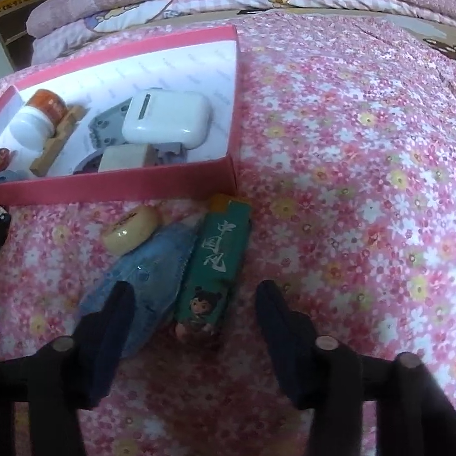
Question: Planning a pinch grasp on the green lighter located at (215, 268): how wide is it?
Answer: 2.3 cm

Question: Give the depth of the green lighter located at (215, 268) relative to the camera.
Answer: 13.0 cm

